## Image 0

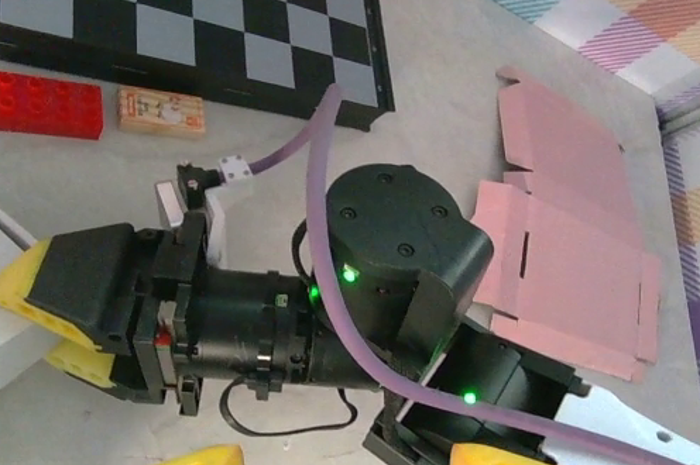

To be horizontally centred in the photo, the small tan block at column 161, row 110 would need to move right.
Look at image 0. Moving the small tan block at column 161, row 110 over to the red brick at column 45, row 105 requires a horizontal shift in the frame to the left.
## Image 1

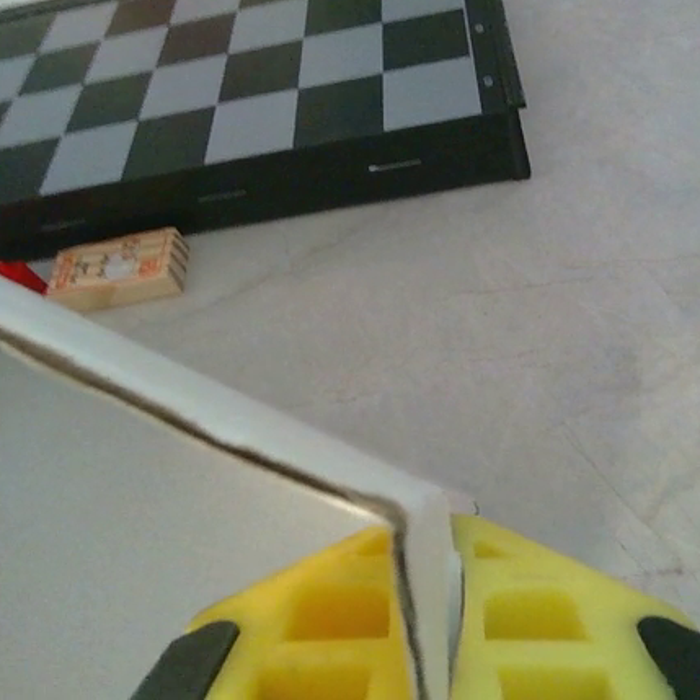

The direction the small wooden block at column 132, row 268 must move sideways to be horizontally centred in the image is right.
